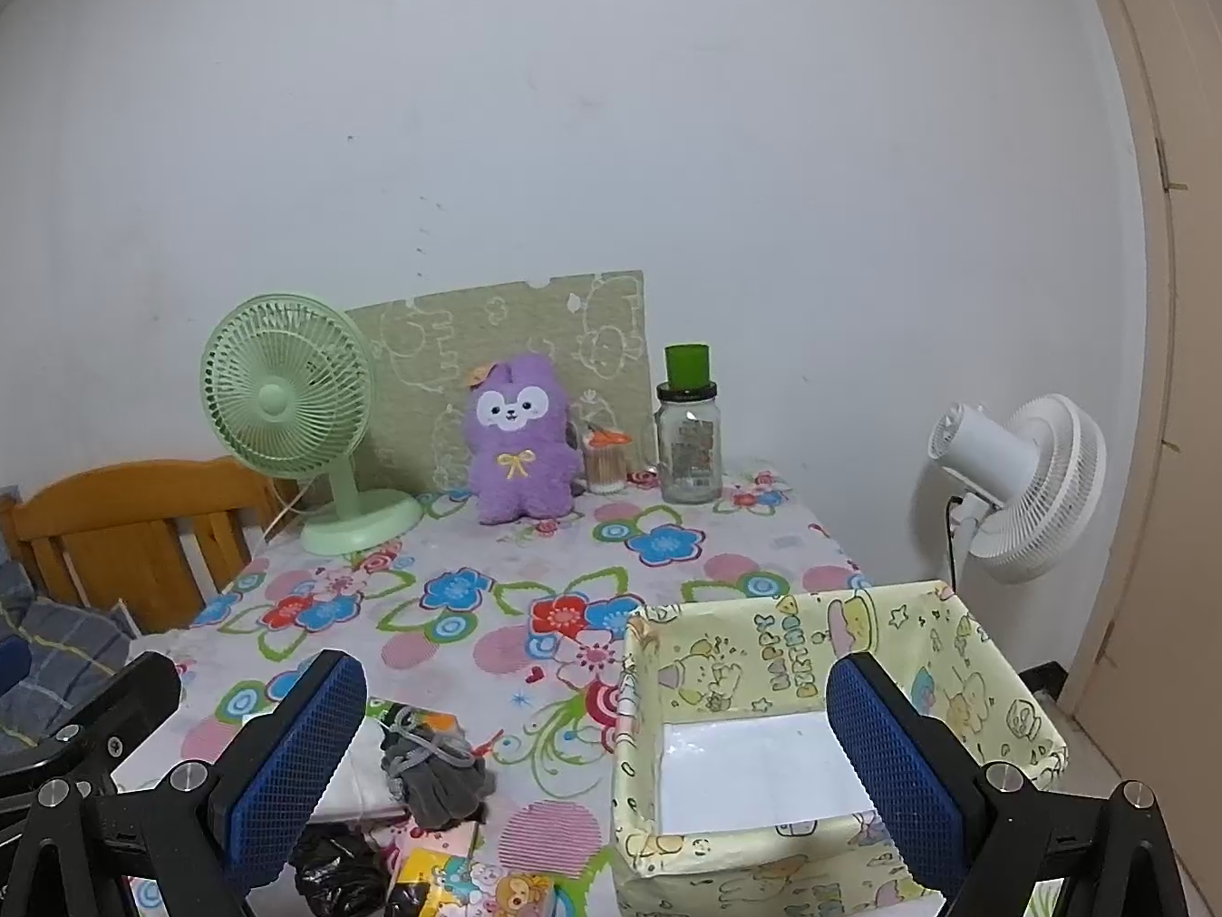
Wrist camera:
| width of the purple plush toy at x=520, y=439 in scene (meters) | 0.124 |
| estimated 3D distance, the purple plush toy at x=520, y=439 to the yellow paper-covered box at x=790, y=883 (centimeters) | 57.1 |
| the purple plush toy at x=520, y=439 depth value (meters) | 0.672 |
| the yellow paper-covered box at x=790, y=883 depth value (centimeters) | 17.4 |
